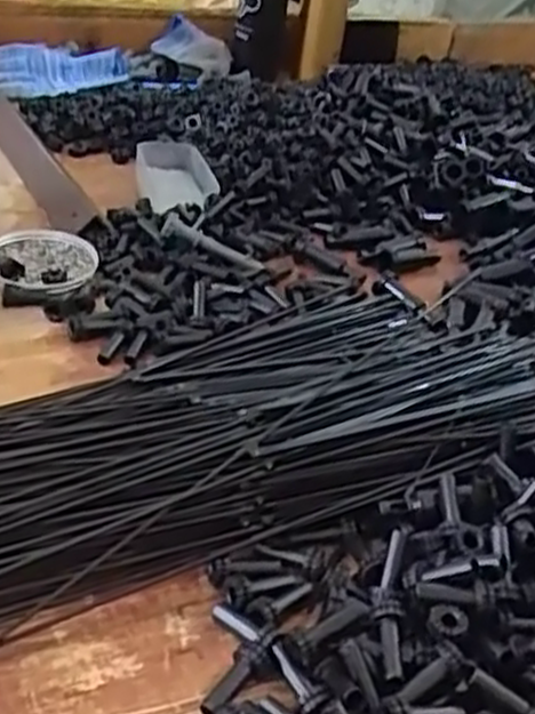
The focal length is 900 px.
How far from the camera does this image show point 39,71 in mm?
1021

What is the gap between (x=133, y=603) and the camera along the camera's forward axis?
466 mm

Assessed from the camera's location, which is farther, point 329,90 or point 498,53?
point 498,53

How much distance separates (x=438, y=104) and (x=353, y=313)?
457 millimetres

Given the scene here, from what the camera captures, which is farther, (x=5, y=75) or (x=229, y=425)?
(x=5, y=75)

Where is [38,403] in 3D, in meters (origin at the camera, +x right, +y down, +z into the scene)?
(-0.146, 0.030, 0.571)

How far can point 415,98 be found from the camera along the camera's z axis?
104.9cm

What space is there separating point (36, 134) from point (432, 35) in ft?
2.127

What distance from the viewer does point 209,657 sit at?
449mm

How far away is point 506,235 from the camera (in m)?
0.830

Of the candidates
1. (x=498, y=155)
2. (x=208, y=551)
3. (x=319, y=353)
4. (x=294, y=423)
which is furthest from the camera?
(x=498, y=155)

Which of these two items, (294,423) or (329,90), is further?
(329,90)

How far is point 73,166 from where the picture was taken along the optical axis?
35.30 inches

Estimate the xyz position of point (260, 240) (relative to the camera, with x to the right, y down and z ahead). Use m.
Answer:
(-0.007, -0.102, 0.780)

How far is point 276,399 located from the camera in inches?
22.35

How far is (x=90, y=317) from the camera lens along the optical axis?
65.6cm

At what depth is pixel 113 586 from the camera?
464mm

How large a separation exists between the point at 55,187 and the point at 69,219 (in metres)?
0.062

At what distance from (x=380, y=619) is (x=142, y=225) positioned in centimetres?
42.1

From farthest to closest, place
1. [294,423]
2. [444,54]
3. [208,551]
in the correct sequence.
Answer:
[444,54], [294,423], [208,551]

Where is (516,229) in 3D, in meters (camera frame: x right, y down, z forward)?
(0.230, -0.119, 0.834)

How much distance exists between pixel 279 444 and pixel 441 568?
111 millimetres

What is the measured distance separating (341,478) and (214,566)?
89mm
